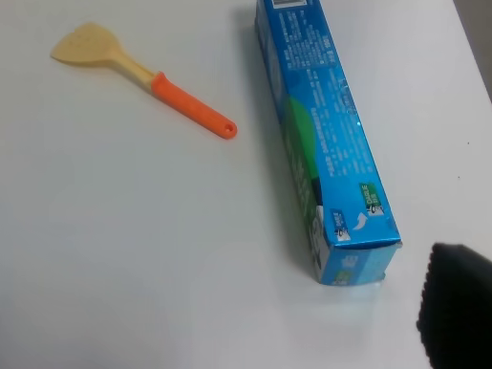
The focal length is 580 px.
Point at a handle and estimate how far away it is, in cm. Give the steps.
Position in the image: (170, 94)
Edge pixels: (153, 80), (233, 136)
Apparent size = sqrt((233 - 153)^2 + (136 - 80)^2) = 98 px
Physical size: about 7.7 cm
Distance = focal length * physical size / apparent size = 580 * 7.7 / 98 = 45.6 cm
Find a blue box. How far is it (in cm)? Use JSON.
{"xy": [344, 208], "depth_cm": 34.3}
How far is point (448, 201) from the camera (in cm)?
40.9
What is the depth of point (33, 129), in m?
0.45
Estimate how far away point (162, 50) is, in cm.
49.2
